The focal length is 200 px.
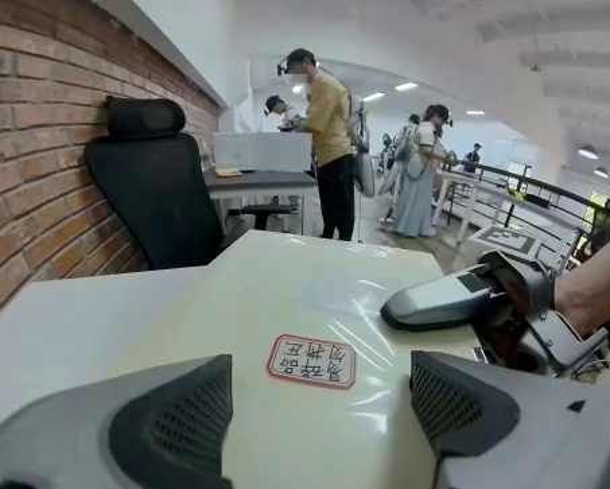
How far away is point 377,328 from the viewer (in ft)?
0.353

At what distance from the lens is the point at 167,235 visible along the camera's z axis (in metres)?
0.647

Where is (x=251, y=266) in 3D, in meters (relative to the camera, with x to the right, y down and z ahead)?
(-0.039, 0.015, 0.145)

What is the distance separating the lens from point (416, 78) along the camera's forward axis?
2786 mm

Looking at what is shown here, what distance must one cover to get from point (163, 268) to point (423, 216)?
8.345 ft

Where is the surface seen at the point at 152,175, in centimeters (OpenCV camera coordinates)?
(-53.3, -24.6, 62.0)

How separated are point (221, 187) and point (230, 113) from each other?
193.3 centimetres

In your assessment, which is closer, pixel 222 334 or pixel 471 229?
pixel 222 334

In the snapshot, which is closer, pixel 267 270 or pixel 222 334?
pixel 222 334

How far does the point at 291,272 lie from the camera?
141 mm

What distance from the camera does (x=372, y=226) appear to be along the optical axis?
103.65 inches

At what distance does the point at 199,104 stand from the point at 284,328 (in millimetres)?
2076

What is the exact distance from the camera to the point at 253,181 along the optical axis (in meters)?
1.028

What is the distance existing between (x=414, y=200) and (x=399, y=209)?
8.48 inches

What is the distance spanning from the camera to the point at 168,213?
0.668 m

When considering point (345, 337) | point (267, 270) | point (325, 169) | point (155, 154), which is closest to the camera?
point (345, 337)

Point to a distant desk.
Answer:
[245, 177]

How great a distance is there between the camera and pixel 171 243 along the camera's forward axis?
659 millimetres
